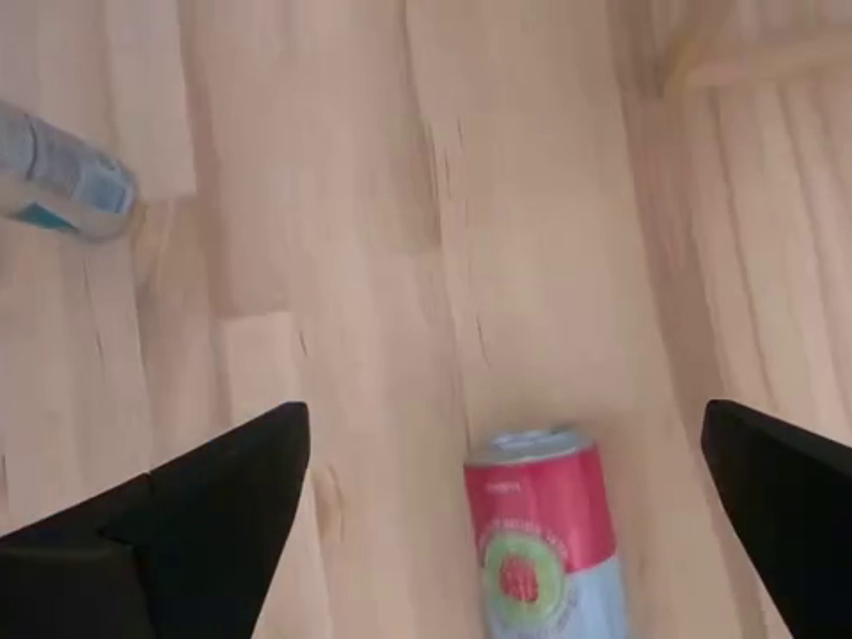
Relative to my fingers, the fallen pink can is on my right.
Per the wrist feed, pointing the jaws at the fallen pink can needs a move down.
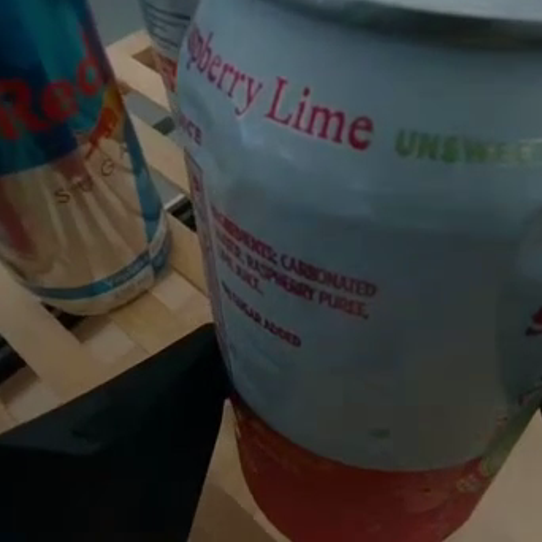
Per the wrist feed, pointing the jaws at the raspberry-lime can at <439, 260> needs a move up.
